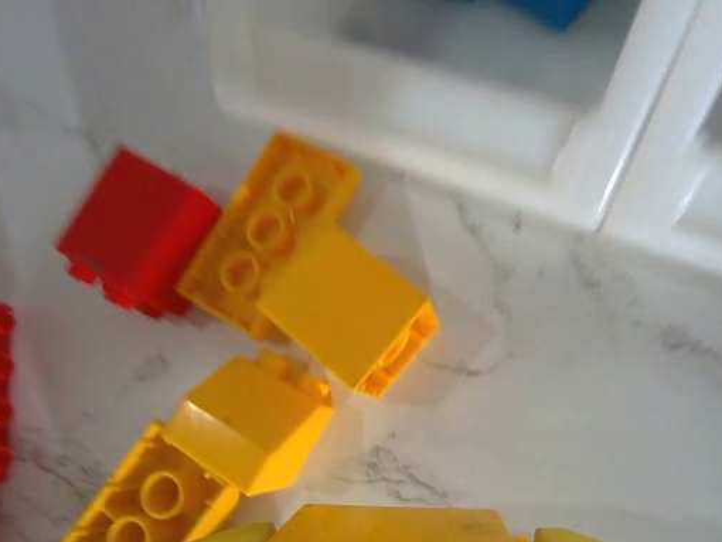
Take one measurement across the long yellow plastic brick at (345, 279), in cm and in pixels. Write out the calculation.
Physical size ≈ 7.8 cm
Opposite edges: (229, 206), (431, 334)
Apparent size = sqrt((431 - 229)^2 + (334 - 206)^2) = 239 px
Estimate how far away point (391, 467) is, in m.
0.172
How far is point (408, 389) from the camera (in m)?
0.175
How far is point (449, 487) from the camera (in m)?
0.168
